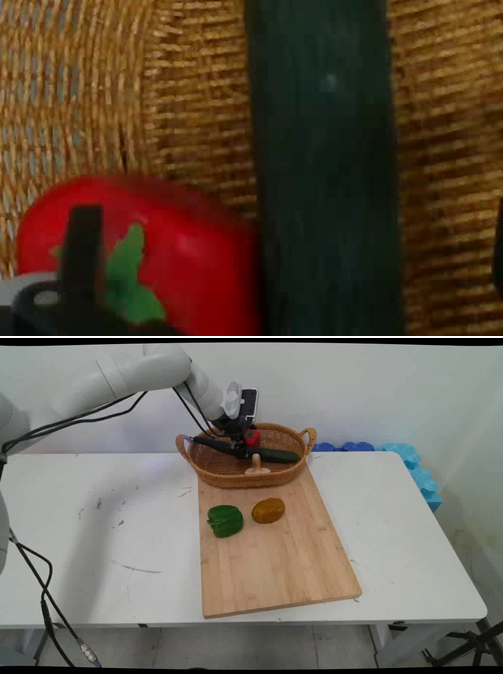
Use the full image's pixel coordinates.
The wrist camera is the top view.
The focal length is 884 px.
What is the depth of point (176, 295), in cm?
22.8
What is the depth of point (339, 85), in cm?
22.3
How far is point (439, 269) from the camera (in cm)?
24.7
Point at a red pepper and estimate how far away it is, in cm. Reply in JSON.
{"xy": [182, 260], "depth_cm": 22.8}
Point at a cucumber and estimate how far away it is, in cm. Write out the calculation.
Location: (320, 69)
Edge pixels: (248, 74), (390, 65)
Size in the image = √((390 − 248)² + (74 − 65)²) = 142 px
True size ≈ 3.7 cm
Distance = focal length × true size / size in the image = 884 × 3.7 / 142 = 23.0 cm
